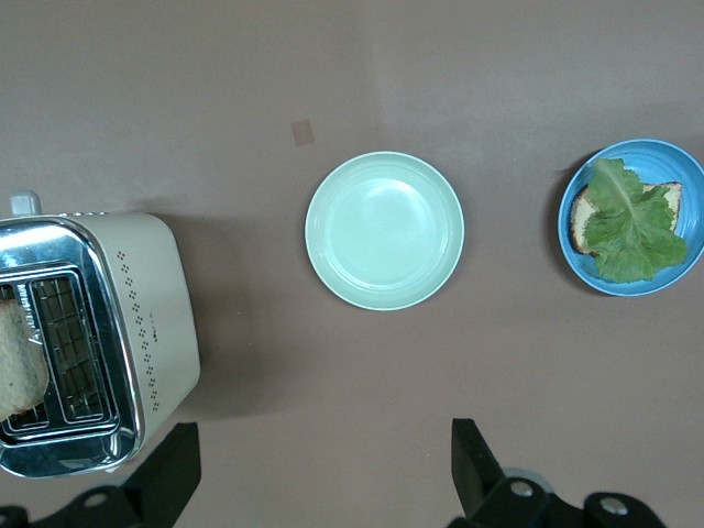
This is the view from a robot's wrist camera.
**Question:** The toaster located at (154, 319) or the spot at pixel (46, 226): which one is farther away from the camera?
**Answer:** The toaster located at (154, 319)

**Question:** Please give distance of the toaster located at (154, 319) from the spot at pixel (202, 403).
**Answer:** Approx. 0.193 m

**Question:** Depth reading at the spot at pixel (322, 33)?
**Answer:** Approx. 0.521 m

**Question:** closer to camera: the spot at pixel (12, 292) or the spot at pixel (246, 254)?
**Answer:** The spot at pixel (12, 292)

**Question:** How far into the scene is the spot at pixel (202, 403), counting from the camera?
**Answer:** Approx. 0.590 m

